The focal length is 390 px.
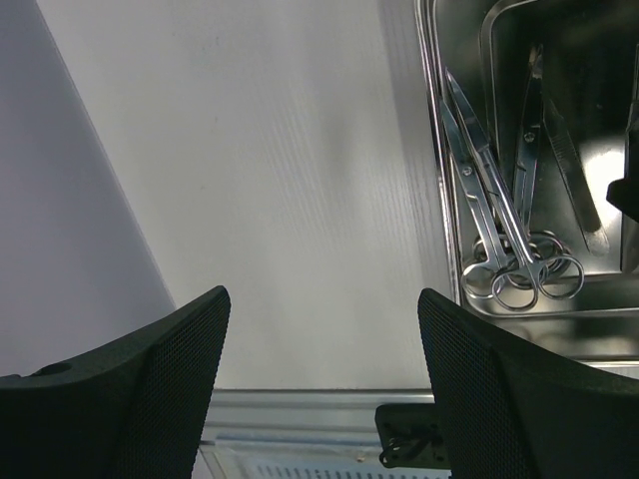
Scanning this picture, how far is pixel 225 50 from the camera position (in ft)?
0.807

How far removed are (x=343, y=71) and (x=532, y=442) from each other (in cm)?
21.8

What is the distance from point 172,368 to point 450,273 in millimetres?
218

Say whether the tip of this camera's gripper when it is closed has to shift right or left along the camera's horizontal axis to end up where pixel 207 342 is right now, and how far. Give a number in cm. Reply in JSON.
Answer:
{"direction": "left", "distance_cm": 3.6}

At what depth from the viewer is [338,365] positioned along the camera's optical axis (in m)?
0.339

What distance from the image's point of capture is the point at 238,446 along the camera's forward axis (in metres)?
0.417

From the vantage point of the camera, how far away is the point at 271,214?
0.290 meters

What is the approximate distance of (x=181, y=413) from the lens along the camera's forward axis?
100 mm

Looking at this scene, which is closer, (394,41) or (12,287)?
(394,41)

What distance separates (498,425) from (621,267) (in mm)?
221

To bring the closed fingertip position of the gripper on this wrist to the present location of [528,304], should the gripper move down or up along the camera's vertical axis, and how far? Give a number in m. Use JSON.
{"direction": "down", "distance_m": 0.022}

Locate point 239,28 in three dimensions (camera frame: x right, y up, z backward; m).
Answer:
(-0.054, 0.132, -0.238)

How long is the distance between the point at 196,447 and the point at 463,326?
8.4 centimetres

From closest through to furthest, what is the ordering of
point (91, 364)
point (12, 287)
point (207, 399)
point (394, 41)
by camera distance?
1. point (91, 364)
2. point (207, 399)
3. point (394, 41)
4. point (12, 287)

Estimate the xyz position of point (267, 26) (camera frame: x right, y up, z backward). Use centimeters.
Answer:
(-3.6, 13.1, -23.4)

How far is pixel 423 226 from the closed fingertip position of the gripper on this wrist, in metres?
0.137

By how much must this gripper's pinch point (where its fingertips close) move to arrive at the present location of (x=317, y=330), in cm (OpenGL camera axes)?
(-0.6, -5.4, -17.8)

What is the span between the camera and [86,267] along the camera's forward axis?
0.337 m

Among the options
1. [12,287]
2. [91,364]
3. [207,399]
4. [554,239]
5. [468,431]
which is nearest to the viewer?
[91,364]

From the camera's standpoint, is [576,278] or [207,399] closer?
[207,399]

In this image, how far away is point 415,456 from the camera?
352 mm

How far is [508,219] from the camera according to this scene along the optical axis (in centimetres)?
24.0

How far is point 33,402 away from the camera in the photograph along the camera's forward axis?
0.050 m

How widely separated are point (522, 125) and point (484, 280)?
0.338 ft

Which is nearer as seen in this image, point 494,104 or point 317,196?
point 494,104

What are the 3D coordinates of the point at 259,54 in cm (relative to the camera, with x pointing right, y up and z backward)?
(-4.2, 11.8, -24.2)

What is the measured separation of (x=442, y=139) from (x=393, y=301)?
12.6 cm
